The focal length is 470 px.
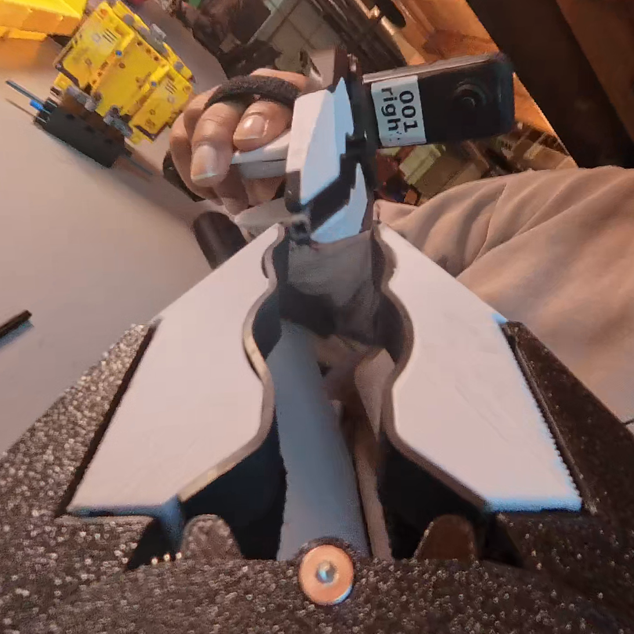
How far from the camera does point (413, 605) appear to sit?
5.2 centimetres

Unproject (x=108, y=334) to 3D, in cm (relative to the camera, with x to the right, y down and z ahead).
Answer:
(-11.0, 0.8, 25.7)

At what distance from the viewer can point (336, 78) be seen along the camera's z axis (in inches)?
7.69

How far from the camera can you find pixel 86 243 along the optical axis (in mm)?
304

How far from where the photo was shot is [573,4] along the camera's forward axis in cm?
357.5

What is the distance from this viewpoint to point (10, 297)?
8.97 inches

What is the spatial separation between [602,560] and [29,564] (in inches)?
2.75

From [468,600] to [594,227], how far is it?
0.344 metres

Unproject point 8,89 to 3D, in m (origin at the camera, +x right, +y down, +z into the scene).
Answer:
(-0.256, -0.192, 0.388)

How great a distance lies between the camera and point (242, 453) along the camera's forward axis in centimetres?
7.2

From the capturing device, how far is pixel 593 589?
56 millimetres

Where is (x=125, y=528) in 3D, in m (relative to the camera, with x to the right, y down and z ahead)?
(-0.024, 0.027, 0.064)

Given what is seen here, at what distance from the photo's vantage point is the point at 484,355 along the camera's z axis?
87mm

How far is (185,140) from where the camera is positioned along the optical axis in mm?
245
